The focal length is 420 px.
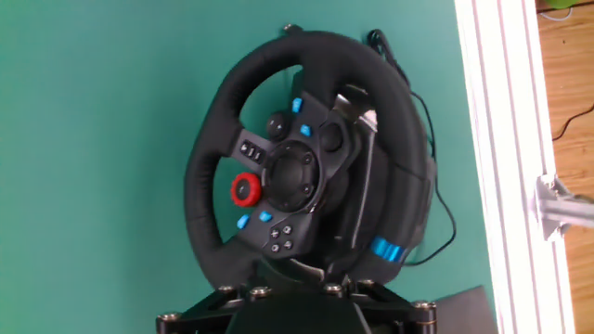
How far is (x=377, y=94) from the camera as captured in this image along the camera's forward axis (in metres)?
0.341

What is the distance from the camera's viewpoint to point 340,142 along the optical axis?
374 millimetres

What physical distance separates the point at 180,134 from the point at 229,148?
13.0 cm

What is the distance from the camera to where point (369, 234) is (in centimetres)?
44.8

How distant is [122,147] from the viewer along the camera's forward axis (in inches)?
21.40

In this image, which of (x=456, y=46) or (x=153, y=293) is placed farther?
(x=456, y=46)

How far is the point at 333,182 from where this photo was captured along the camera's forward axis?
15.47 inches

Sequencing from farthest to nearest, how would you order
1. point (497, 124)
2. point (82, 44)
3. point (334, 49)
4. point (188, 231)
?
1. point (497, 124)
2. point (82, 44)
3. point (188, 231)
4. point (334, 49)

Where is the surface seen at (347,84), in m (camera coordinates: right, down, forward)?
(0.042, -0.080, 0.379)

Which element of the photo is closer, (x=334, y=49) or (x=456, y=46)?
(x=334, y=49)

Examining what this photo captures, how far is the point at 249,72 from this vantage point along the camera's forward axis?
43.4 cm

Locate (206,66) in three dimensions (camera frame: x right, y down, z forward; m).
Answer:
(-0.125, -0.141, 0.556)

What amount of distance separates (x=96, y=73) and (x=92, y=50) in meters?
0.030

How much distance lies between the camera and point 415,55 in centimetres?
60.1

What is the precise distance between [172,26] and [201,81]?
79mm

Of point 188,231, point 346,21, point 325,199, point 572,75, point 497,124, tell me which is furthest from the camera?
point 572,75

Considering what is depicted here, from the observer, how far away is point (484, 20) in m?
0.619

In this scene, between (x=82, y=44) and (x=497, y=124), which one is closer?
(x=82, y=44)

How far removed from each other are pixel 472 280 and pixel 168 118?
0.494 m

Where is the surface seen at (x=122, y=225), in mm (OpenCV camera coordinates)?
(-232, 69, 547)

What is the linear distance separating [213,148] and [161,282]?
0.214 meters

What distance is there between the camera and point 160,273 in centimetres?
55.6

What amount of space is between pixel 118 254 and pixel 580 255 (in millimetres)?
1912
